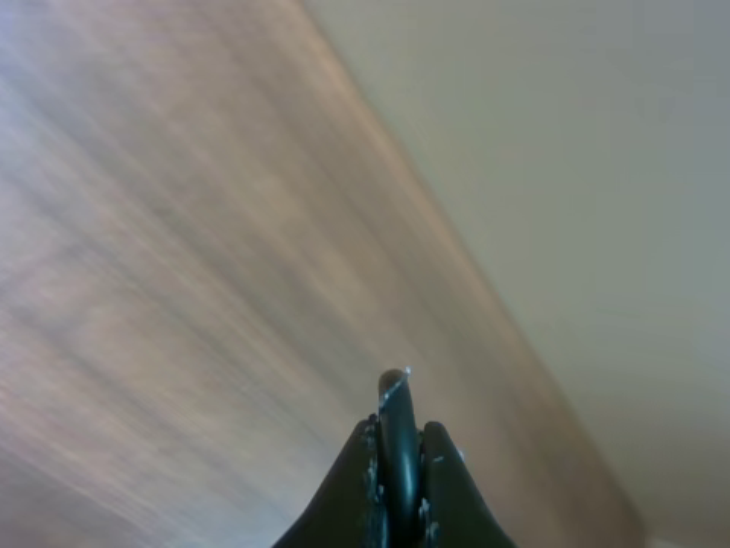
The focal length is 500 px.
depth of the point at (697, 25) 30.5 cm
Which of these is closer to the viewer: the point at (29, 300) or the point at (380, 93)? the point at (29, 300)
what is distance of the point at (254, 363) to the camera 37.2 cm
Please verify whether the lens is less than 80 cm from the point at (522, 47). yes
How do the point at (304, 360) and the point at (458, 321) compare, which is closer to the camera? the point at (304, 360)
